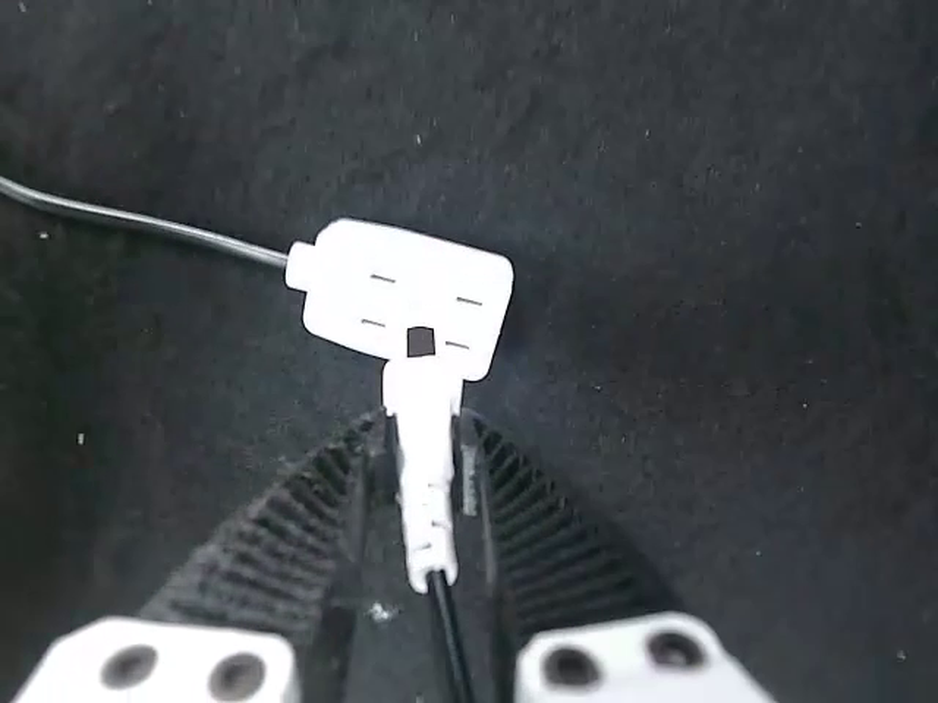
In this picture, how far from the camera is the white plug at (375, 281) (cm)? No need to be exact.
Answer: I'd say 16 centimetres.
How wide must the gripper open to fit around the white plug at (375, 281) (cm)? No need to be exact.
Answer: 3 centimetres, roughly.
